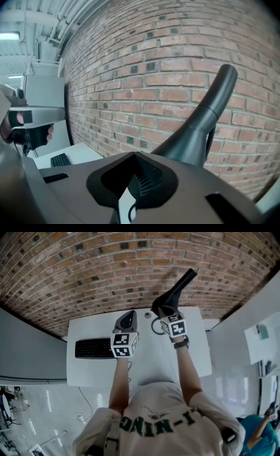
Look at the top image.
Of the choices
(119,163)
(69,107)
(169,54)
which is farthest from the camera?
(69,107)

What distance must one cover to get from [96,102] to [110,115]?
0.156 metres

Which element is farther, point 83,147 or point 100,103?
point 83,147

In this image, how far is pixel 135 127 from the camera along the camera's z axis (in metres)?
0.354

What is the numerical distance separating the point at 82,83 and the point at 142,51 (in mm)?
581

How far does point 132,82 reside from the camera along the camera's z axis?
0.334 m

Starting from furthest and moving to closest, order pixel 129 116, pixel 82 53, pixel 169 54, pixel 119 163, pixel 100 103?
pixel 82 53 > pixel 100 103 > pixel 129 116 > pixel 169 54 > pixel 119 163

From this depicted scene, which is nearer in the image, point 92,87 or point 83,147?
point 92,87

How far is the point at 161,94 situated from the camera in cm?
28.6

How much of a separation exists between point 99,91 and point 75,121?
0.598 meters

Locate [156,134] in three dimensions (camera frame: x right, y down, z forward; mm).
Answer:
(74, 94, 310)

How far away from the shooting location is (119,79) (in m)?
0.363

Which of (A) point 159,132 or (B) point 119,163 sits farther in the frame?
(A) point 159,132

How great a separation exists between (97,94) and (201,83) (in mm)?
552

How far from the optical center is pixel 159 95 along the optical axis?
0.951 feet

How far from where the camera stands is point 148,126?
1.061 ft

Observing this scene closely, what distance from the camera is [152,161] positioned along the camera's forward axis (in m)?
0.076

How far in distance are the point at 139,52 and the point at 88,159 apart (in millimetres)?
769

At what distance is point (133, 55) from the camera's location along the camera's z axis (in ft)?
1.035

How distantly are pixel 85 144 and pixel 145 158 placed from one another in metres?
0.803

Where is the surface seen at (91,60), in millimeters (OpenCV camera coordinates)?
(-368, -403, 458)

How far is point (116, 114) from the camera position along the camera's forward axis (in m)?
0.395

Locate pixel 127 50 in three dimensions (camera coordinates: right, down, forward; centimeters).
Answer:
(-6.3, -31.5, 32.5)
